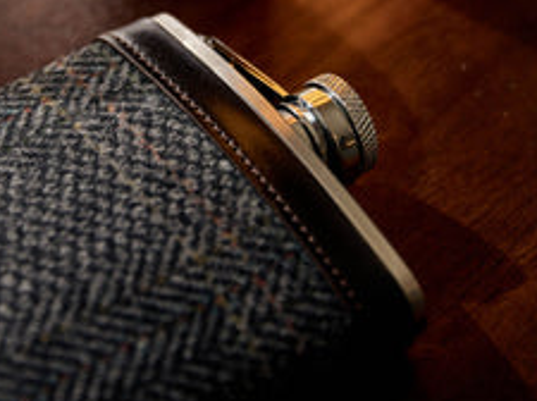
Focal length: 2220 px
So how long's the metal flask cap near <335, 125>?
1.9 centimetres
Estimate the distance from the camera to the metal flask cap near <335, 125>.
39.9 centimetres
